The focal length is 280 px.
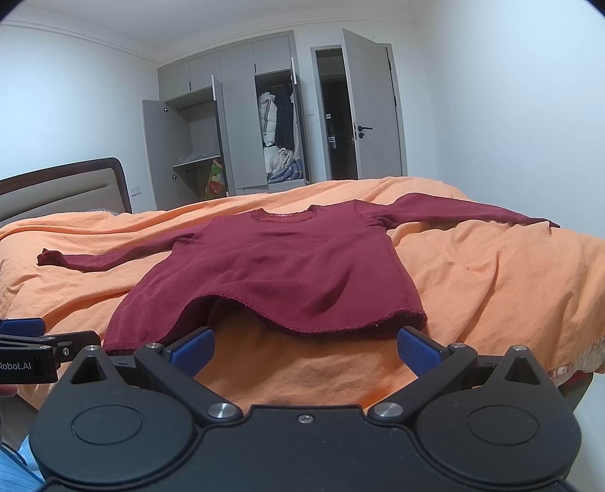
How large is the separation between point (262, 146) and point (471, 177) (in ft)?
7.33

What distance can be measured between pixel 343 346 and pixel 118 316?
0.926 feet

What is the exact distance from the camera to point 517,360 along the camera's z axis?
7.3 cm

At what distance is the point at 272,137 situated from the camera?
3.06m

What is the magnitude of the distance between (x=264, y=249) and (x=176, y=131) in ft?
12.21

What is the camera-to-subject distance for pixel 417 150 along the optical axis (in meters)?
2.85

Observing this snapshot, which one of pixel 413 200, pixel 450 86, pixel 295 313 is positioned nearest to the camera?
pixel 295 313

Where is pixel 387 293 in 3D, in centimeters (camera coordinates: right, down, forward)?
(7.9, 3.1, 28.0)

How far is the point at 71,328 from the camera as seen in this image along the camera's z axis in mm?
294

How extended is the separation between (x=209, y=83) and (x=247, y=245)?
3.31 m

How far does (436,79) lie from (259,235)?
2888mm

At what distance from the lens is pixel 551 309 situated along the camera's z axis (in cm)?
19.4

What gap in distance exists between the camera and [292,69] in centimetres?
256.8

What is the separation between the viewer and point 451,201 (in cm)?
55.6

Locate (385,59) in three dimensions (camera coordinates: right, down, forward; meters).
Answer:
(0.799, -2.150, 2.357)

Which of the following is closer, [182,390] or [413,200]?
[182,390]

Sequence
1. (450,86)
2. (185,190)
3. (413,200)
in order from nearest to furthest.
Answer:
(413,200) → (450,86) → (185,190)

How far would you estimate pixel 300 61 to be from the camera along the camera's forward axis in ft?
8.38

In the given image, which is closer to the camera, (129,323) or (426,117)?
(129,323)

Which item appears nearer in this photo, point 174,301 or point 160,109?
point 174,301

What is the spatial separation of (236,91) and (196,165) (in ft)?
4.00

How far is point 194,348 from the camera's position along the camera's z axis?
0.366 ft

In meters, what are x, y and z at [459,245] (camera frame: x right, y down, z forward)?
(0.221, -0.025, 0.379)
